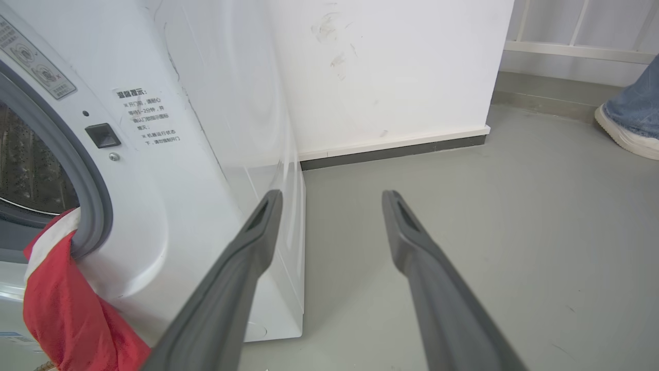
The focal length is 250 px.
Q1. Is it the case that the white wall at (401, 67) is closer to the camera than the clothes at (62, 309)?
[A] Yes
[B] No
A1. [B]

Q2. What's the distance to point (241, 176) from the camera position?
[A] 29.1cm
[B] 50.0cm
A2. [A]

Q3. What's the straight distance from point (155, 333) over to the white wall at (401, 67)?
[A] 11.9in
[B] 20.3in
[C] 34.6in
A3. [C]

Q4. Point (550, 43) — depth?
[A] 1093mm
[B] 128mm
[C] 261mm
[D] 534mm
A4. [A]

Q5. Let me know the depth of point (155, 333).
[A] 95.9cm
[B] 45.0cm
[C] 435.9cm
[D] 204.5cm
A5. [B]

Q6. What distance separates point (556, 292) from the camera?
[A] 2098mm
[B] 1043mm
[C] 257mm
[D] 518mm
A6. [D]

